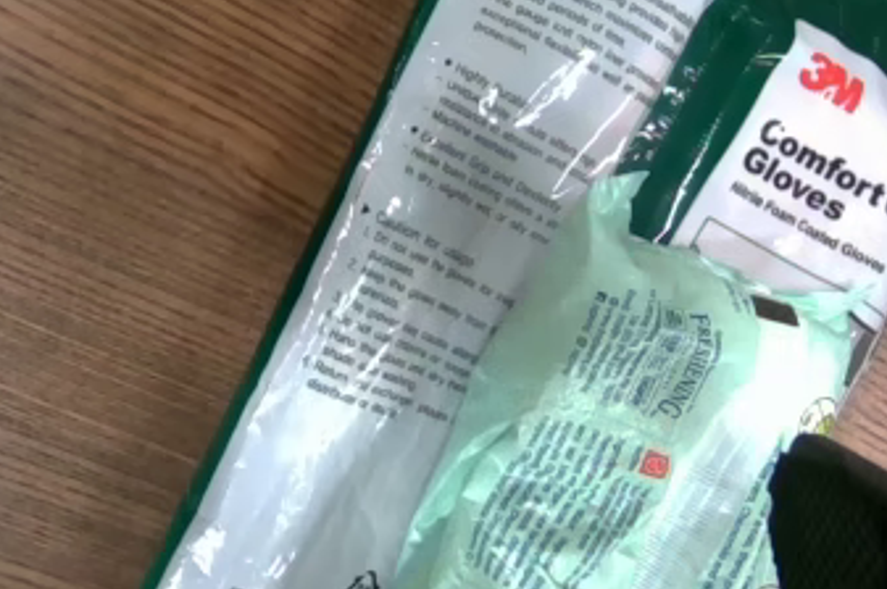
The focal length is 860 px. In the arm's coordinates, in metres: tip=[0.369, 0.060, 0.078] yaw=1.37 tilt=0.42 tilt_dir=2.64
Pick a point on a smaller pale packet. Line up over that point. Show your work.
Smaller pale packet: at (659, 369)
Going straight down, the gripper lands at: (278, 317)
Offset right in the picture ≈ 0.065 m
Offset up in the picture ≈ -0.001 m
Picture right, in the arm's axes = (cos(yaw), sin(yaw)) = (cos(1.37), sin(1.37)) = (0.199, 0.980)
Picture up, in the arm's axes = (-sin(yaw), cos(yaw)) = (-0.980, 0.199)
Move = offset right × picture right + offset up × picture up = 0.065 × (0.199, 0.980) + (-0.001) × (-0.980, 0.199) = (0.014, 0.064) m
New position = tip + move = (0.369, 0.060) + (0.014, 0.064) = (0.383, 0.124) m
Length of the move = √(0.014² + 0.064²) = 0.066 m
Lined up to begin with (within 0.02 m)? 0.066 ≥ 0.02, so no
